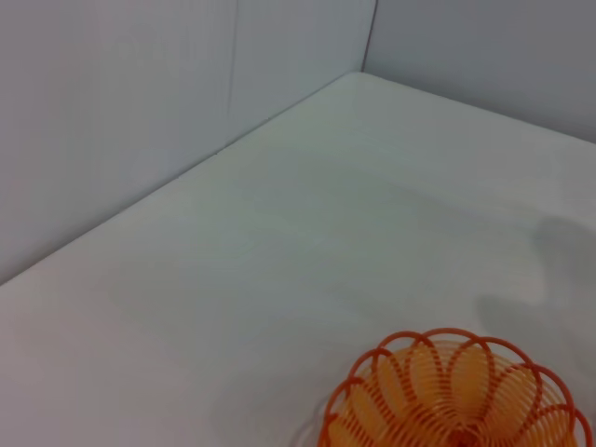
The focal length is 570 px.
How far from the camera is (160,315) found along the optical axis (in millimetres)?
405

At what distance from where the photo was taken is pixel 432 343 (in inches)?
14.23

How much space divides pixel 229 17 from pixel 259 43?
70 mm

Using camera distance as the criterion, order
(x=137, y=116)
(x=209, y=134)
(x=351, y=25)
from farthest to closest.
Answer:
(x=351, y=25) → (x=209, y=134) → (x=137, y=116)

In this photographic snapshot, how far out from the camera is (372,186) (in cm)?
60.1

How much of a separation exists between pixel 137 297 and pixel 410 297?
0.214 metres

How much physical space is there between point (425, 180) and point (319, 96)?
0.752 ft

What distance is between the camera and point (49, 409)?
0.332m

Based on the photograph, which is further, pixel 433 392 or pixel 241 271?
pixel 241 271

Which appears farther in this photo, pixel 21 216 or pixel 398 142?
pixel 398 142

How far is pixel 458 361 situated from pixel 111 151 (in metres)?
0.308

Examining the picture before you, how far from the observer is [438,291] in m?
0.474

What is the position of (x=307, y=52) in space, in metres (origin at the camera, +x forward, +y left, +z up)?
(0.709, -0.020, 0.216)

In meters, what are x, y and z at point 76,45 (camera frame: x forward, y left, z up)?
(0.388, 0.145, 0.123)

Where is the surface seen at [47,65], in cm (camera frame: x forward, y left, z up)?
(37.4, 15.9, 10.5)

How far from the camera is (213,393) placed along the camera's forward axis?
35.8 cm

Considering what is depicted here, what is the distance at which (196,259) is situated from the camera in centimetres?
46.1

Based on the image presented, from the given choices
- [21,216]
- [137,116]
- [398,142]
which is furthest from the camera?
[398,142]

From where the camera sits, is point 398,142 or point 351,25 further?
point 351,25

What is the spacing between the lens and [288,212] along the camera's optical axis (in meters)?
0.537

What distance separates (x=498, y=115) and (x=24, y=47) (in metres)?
0.665

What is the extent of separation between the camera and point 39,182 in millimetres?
411

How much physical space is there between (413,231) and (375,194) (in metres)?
0.067
